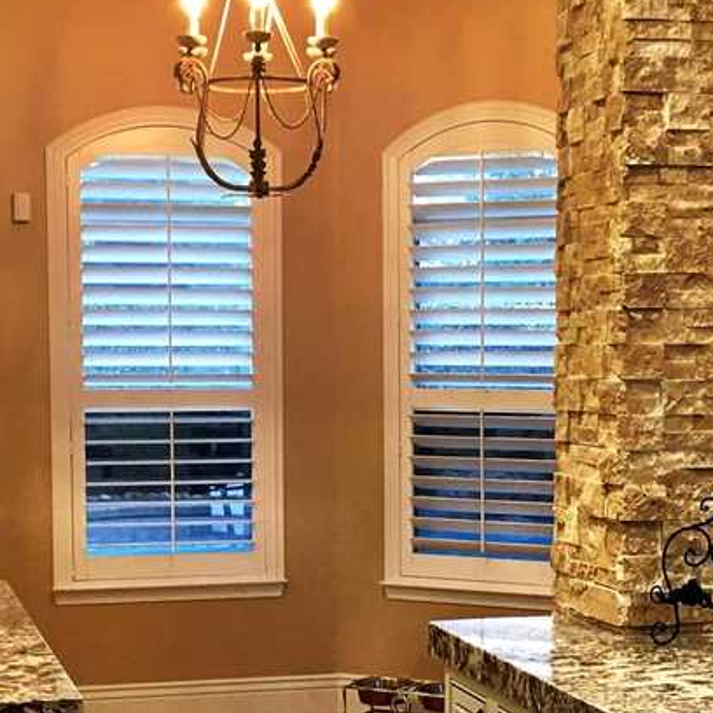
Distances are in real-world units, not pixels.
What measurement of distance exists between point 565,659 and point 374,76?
4.19 metres

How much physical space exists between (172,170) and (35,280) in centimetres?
68

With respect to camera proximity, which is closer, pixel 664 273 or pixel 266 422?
pixel 664 273

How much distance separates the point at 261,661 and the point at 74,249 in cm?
179

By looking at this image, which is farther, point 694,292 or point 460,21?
point 460,21

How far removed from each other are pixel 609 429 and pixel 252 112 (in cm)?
359

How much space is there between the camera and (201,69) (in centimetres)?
576

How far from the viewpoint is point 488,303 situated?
23.5 feet

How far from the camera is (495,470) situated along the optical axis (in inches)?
283

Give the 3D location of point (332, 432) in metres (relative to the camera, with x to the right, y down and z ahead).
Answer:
(-0.09, 0.31, 7.55)

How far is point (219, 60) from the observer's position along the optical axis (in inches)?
288

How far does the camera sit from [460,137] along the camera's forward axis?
724 cm

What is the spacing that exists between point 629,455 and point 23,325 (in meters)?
3.76

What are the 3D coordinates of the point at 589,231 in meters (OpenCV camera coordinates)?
(0.51, -0.27, 4.13)

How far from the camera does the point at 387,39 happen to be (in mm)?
7395

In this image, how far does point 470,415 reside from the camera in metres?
7.23

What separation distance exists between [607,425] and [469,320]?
10.5ft

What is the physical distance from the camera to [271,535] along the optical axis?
24.7 ft

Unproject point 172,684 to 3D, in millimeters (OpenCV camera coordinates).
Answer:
(-735, 1304, 7438)

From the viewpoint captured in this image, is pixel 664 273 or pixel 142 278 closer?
pixel 664 273

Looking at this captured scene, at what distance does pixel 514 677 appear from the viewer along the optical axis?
3499 millimetres
